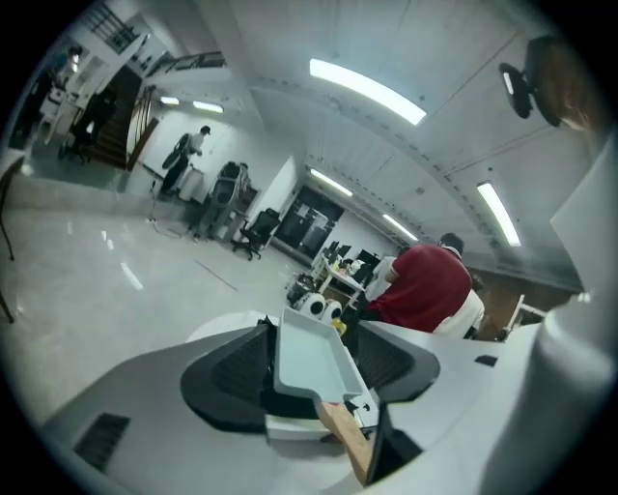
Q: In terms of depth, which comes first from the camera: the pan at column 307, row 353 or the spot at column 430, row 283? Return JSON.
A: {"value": "pan at column 307, row 353"}
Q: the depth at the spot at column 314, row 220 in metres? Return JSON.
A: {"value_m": 4.72}
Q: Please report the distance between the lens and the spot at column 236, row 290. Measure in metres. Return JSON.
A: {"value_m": 1.56}
